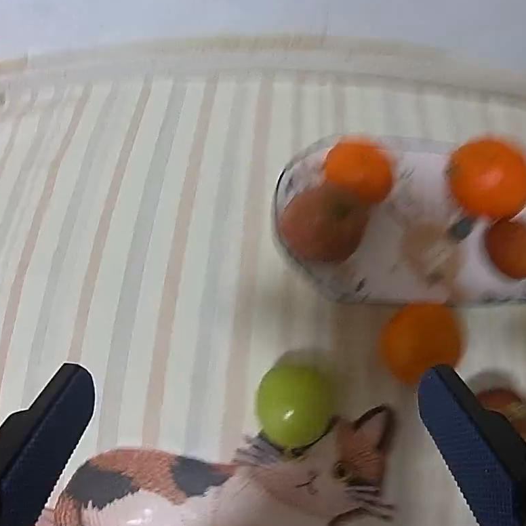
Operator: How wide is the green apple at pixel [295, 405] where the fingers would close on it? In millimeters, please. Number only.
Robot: 54
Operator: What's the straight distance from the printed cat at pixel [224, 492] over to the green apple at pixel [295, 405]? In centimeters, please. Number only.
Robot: 9.9
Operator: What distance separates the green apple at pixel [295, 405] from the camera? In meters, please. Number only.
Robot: 0.264
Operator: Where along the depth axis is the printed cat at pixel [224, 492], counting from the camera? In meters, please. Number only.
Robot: 0.282
